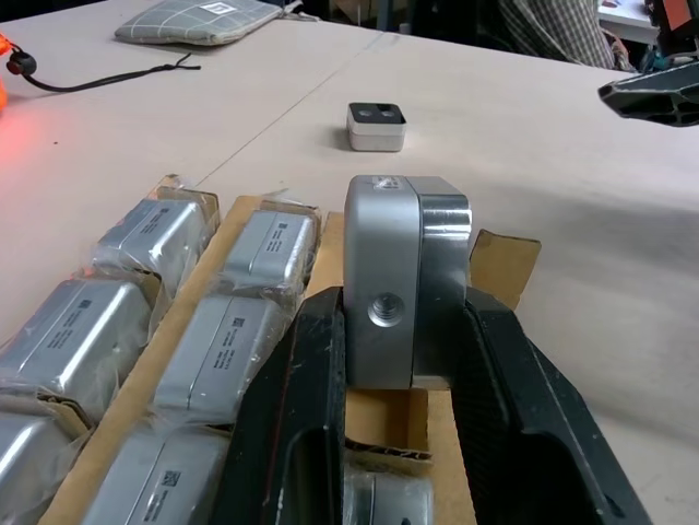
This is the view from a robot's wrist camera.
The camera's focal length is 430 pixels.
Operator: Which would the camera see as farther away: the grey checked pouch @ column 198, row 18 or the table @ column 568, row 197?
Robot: the grey checked pouch
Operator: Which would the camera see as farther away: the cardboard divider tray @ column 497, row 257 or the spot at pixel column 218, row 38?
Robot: the spot at pixel column 218, row 38
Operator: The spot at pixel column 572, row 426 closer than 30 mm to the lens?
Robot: no
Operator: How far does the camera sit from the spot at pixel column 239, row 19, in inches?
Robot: 20.3 in
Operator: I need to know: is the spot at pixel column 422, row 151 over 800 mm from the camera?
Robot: no
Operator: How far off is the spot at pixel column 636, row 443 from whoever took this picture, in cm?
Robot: 16.0 cm
